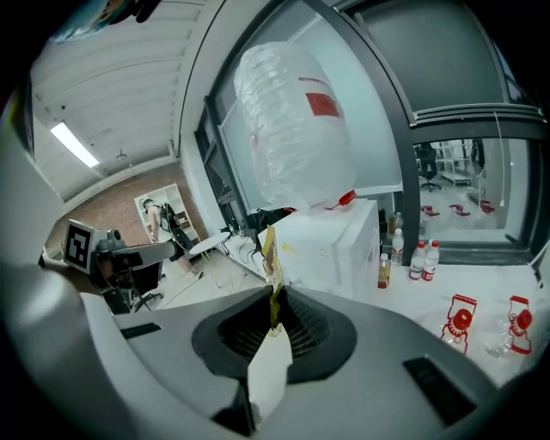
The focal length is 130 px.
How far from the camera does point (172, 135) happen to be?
7.494ft

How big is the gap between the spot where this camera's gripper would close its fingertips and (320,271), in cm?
23.5

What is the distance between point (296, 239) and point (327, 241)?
0.252ft

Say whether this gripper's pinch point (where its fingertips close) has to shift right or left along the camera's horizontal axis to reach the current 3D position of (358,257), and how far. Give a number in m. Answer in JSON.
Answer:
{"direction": "right", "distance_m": 0.190}

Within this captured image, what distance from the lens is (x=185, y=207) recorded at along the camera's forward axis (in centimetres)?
303.2

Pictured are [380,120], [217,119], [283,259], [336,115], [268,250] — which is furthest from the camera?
[217,119]

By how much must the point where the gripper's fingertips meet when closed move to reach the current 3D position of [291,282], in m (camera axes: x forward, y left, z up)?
(0.320, -0.059, -0.158)

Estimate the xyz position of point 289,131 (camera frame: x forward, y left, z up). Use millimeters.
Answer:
(234, -25, 183)

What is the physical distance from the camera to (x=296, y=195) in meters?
0.272

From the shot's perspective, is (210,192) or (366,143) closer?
(366,143)

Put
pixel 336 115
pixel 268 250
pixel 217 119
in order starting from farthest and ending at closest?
pixel 217 119, pixel 336 115, pixel 268 250

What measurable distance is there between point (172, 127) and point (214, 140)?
1.595 m

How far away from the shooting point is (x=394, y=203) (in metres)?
0.737

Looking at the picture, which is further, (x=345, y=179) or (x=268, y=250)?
(x=345, y=179)

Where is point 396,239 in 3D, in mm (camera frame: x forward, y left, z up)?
(567, -663, -98)

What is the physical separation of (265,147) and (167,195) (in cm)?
375.4

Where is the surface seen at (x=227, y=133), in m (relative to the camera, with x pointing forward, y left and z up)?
(1.557, 0.697, 1.237)

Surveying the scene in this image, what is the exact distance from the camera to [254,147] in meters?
0.313

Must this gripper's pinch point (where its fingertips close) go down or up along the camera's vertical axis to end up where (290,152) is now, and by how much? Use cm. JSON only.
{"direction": "up", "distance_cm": 19.2}

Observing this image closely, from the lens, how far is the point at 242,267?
205.8 centimetres

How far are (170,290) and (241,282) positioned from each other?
63.00 inches

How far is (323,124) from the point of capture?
22.6 cm

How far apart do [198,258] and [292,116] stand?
3.634 meters

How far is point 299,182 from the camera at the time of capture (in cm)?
25.8

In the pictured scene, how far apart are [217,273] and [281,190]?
233.0 cm

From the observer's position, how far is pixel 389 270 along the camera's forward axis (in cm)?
50.0

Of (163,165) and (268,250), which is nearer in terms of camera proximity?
(268,250)
